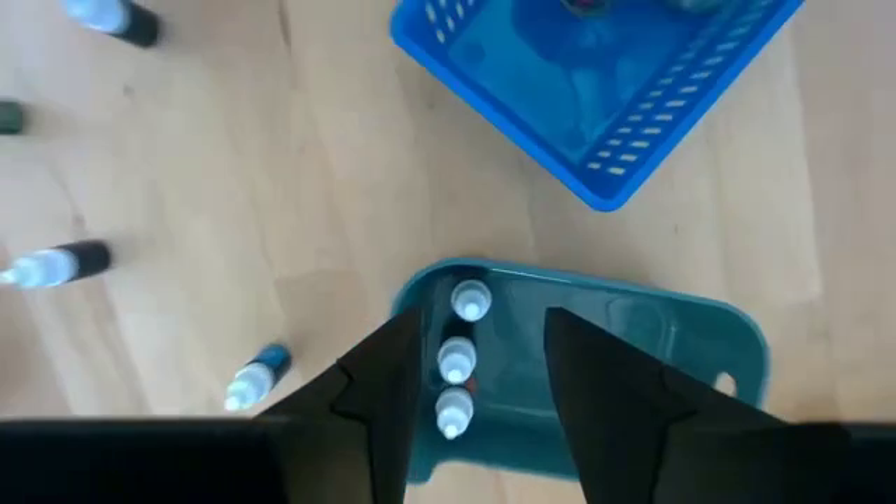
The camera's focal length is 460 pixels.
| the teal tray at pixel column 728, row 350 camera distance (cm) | 20.0 |
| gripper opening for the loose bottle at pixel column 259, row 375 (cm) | 1.8 |
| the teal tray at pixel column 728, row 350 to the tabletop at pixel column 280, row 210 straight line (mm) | 226 |
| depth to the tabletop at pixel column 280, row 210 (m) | 0.240 |
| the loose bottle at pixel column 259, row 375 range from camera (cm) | 22.2 |
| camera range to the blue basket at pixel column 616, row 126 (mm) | 220 |
